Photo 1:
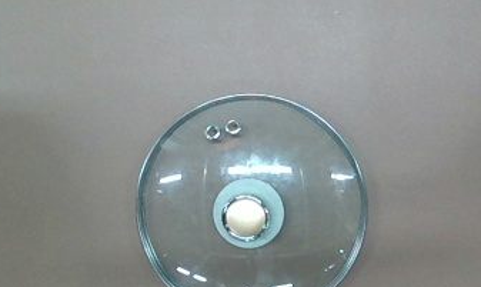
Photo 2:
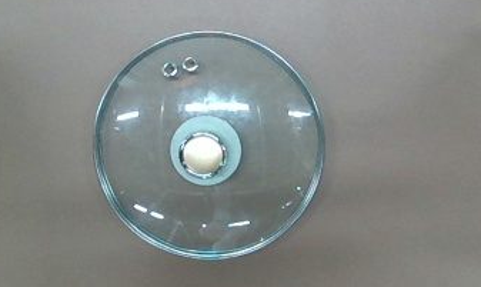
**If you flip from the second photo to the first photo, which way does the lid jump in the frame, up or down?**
Down

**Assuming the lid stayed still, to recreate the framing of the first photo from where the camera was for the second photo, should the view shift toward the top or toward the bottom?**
Toward the top

